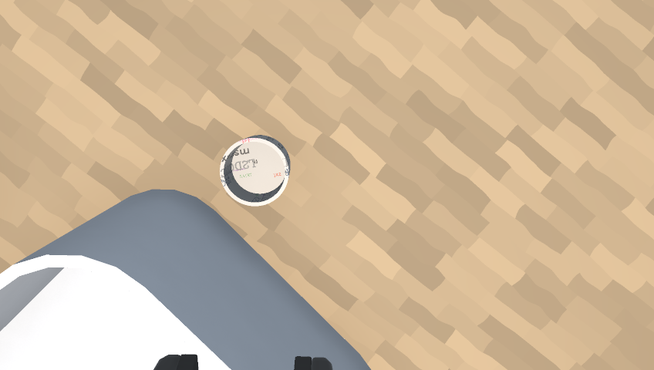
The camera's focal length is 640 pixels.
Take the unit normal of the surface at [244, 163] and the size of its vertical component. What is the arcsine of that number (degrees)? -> 90 degrees
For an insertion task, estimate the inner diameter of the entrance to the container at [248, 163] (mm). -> 34 millimetres
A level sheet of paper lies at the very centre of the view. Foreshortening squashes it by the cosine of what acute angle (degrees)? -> 10 degrees
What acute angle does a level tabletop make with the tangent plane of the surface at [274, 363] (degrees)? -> 90 degrees
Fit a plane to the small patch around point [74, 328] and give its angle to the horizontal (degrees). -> 0 degrees
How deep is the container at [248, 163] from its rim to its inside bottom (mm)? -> 23 millimetres
